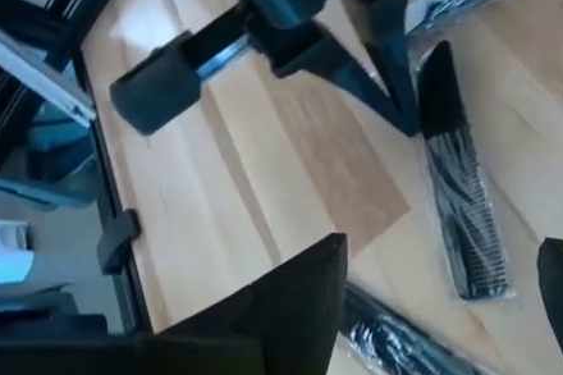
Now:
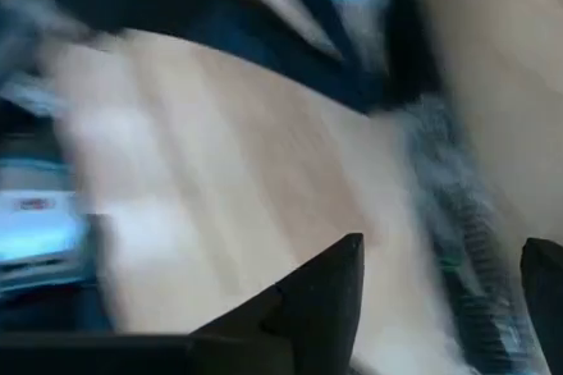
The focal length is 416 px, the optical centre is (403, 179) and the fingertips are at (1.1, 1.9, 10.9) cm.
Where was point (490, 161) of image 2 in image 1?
[490, 167]
